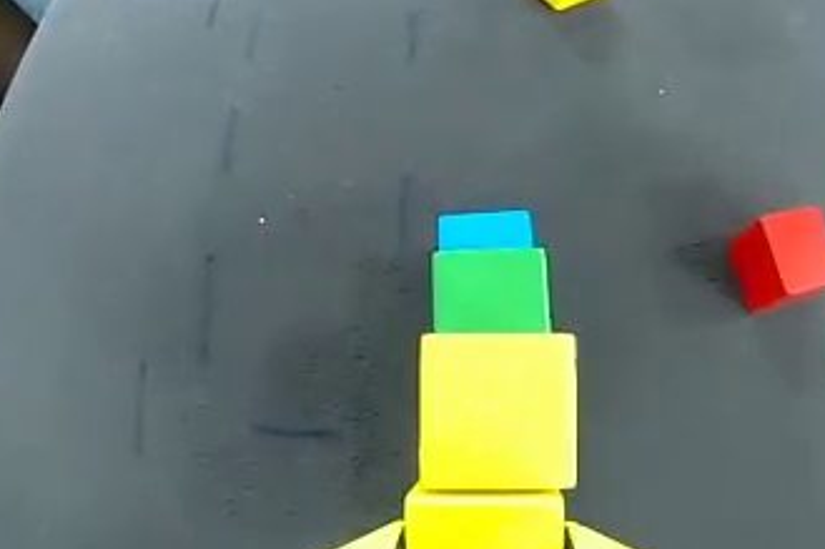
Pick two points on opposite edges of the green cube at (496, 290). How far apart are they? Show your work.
True span ≈ 2.9 cm
Edge pixels: (435, 290), (547, 290)
Apparent span = 547 − 435 = 112 px
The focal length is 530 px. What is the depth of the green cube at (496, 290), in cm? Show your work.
Distance = focal length × true span / apparent span = 530 × 2.9 / 112 = 13.7 cm
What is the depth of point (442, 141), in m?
0.208
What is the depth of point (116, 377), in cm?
19.4
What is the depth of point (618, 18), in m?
0.219
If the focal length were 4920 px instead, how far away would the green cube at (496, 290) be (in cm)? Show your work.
Distance = focal length × true span / apparent span = 4920 × 2.9 / 112 = 127.4 cm
